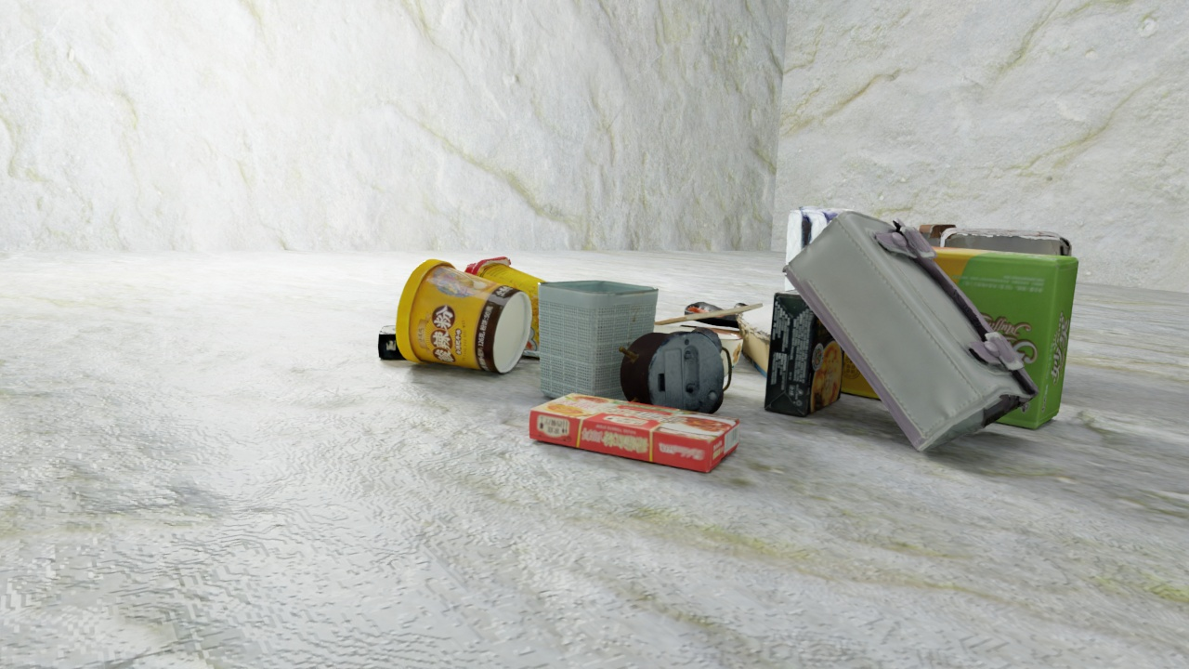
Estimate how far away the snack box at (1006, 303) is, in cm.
84.6
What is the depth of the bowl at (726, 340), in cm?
86.7
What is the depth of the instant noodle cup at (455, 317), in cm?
93.7
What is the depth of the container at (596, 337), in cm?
81.6
